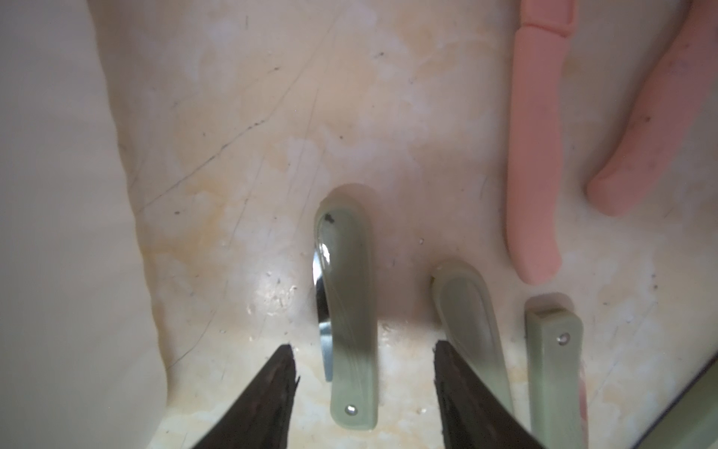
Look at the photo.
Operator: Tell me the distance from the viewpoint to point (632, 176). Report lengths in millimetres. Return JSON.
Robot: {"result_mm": 98}
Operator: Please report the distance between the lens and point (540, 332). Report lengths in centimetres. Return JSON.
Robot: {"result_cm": 11.0}
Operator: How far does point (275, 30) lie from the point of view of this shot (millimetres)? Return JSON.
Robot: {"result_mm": 92}
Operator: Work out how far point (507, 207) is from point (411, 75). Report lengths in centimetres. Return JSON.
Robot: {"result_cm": 6.2}
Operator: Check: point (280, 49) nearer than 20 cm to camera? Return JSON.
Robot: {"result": true}
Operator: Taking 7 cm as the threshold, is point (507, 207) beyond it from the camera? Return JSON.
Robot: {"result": true}
